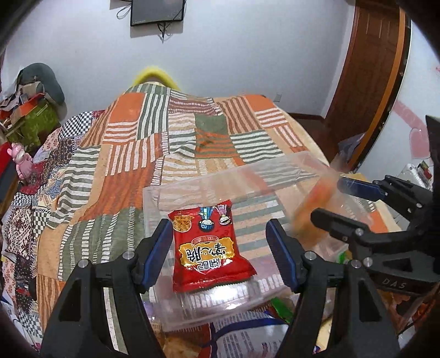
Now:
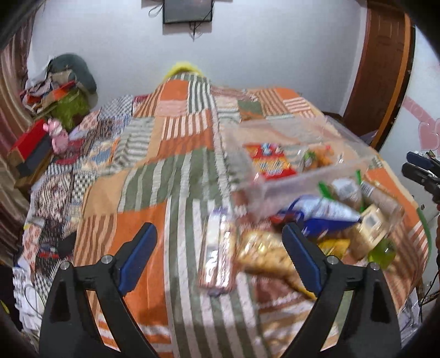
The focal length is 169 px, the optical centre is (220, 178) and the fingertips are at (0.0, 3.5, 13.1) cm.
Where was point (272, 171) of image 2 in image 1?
[206, 266]
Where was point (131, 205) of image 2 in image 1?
[67, 276]
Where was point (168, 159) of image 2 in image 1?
[96, 219]
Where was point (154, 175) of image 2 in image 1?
[83, 241]
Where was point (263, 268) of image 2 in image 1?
out of view
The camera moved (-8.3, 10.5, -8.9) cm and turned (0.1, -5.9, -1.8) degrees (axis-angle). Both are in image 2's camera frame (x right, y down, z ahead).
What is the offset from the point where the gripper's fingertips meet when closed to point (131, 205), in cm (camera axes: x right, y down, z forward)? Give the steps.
Match in image 1: (67, 276)
Lens distortion: too large to triangulate
Estimated depth ~ 26.8 cm
Right of the camera ~ -15.9 cm
Down from the camera ~ 4.9 cm
Offset = (right, down, depth) - fingertips = (-15.9, 4.9, 26.8) - (0.0, 3.5, 13.1) = (-15.9, 1.4, 13.7) cm
Between the fingers? no
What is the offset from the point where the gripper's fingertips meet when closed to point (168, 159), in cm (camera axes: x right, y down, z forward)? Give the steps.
Match in image 1: (96, 219)
Lens distortion: too large to triangulate
Estimated depth ~ 33.8 cm
Right of the camera ~ -10.9 cm
Down from the camera ~ -4.0 cm
Offset = (right, down, depth) - fingertips = (-10.9, -4.0, 33.8) - (0.0, 3.5, 13.1) = (-10.9, -7.5, 20.7) cm
Between the fingers? no
